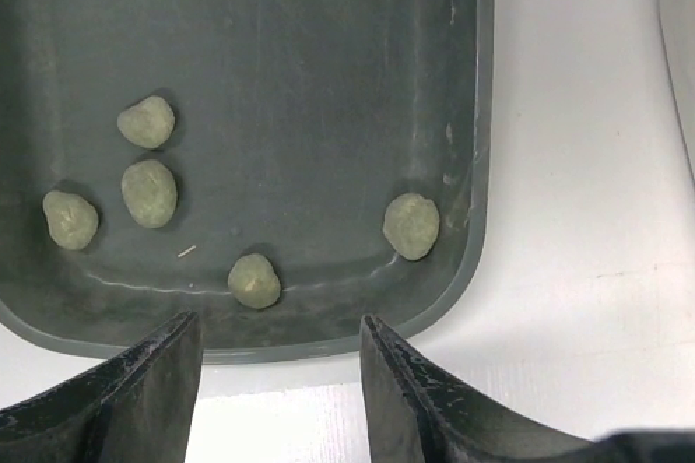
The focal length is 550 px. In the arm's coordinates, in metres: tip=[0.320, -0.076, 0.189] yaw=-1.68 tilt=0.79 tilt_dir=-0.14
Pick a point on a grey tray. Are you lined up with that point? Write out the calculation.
Grey tray: at (318, 32)
Going straight down, the gripper lands at: (303, 266)
Error right in the image ≈ 0.009 m
Error up in the image ≈ 0.133 m
Image right, in the arm's axes = (cos(yaw), sin(yaw)) = (cos(-1.68), sin(-1.68)) = (-0.109, -0.994)
Image up, in the arm's axes = (-sin(yaw), cos(yaw)) = (0.994, -0.109)
Move = error right × image right + error up × image up = 0.009 × (-0.109, -0.994) + 0.133 × (0.994, -0.109) = (0.131, -0.023) m
Goal = tip + move = (0.320, -0.076) + (0.131, -0.023) = (0.451, -0.099) m
Length of the move = √(0.131² + (-0.023)²) = 0.133 m
Lined up (within 0.02 m)? 0.133 ≥ 0.02, so no
